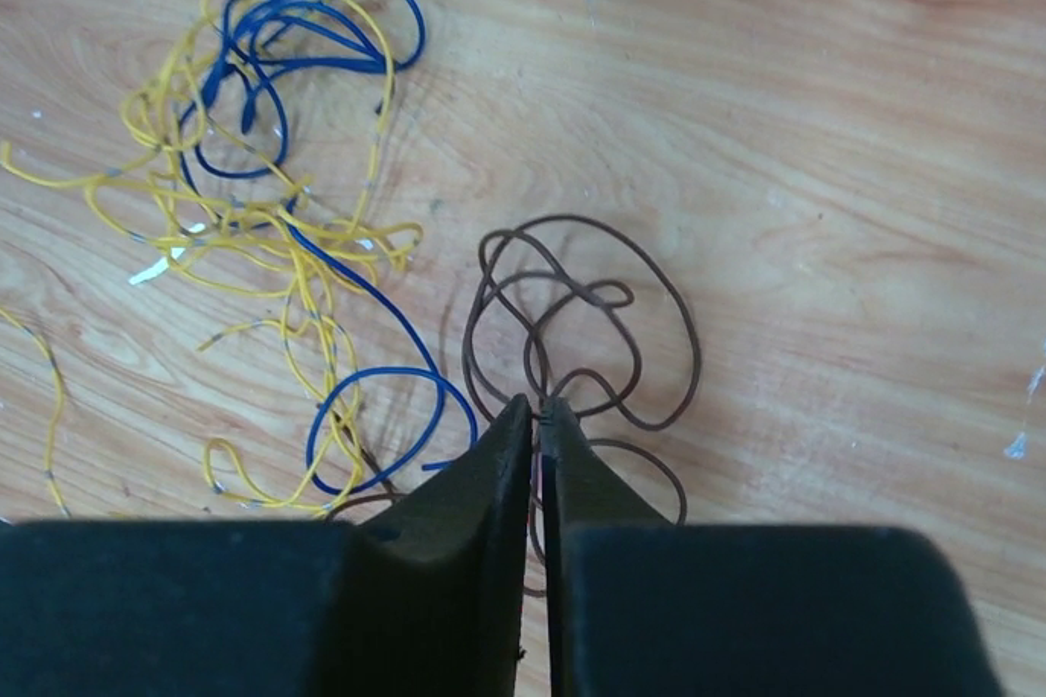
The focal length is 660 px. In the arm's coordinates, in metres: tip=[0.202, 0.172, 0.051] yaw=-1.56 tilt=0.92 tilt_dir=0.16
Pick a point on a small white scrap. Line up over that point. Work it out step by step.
Small white scrap: at (157, 270)
Spot straight below the gripper: (573, 401)
Gap right in the picture ≈ -0.141 m
Gap up in the picture ≈ 0.042 m
Picture right, in the arm's axes = (cos(yaw), sin(yaw)) = (cos(-1.56), sin(-1.56)) = (0.011, -1.000)
Picture up, in the arm's axes = (-sin(yaw), cos(yaw)) = (1.000, 0.011)
Move = gap right × picture right + gap up × picture up = -0.141 × (0.011, -1.000) + 0.042 × (1.000, 0.011) = (0.040, 0.141) m
Goal = tip + move = (0.202, 0.172) + (0.040, 0.141) = (0.242, 0.313) m
Length of the move = √(0.040² + 0.141²) = 0.147 m
Lined up already (within 0.02 m)? 0.147 ≥ 0.02, so no
